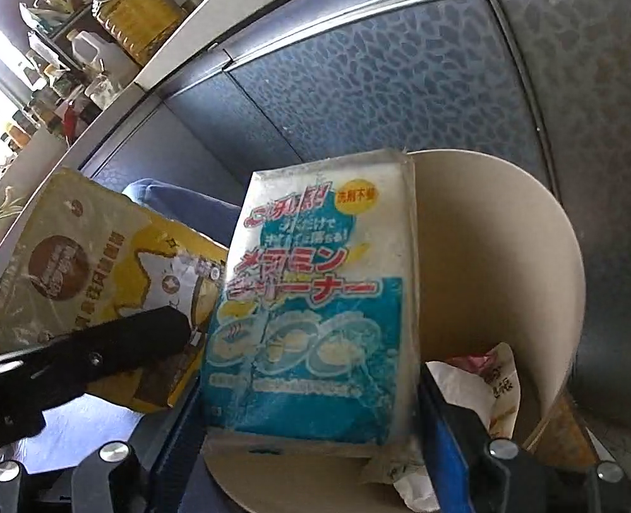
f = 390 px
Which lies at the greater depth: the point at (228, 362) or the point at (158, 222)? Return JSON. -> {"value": "point at (158, 222)"}
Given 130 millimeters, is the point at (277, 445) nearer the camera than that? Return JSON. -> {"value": true}
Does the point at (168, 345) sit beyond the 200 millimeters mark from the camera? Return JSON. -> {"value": false}
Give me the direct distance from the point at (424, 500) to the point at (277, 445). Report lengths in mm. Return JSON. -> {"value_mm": 64}
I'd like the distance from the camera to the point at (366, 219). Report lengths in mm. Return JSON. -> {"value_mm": 118}
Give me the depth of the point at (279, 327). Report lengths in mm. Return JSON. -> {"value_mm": 107}
